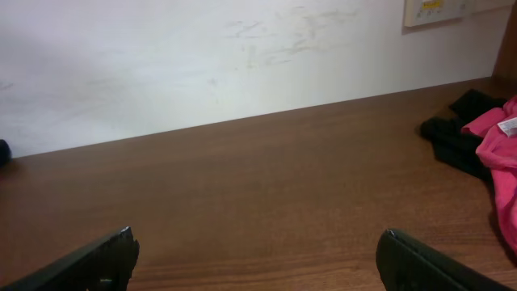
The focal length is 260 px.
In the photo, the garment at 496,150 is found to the right of the gripper.
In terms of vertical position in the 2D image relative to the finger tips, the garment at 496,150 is further up.
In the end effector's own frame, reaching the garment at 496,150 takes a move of 31.2 cm right, 7.7 cm down and 23.6 cm forward.
